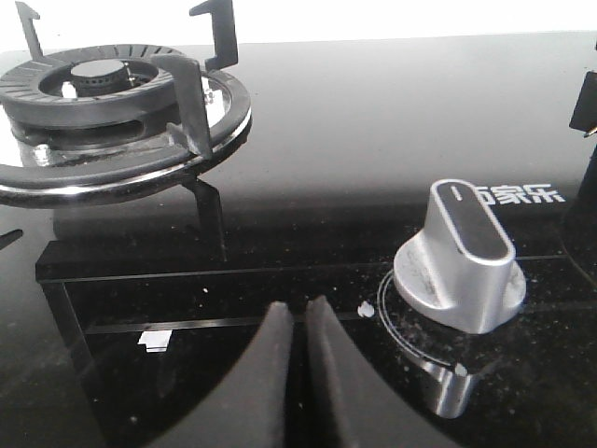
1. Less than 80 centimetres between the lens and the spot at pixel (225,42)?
yes
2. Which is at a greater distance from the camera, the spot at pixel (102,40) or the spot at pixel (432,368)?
the spot at pixel (102,40)
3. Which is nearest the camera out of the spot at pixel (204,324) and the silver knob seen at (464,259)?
the silver knob seen at (464,259)
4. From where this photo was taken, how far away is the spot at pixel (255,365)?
7.6 centimetres
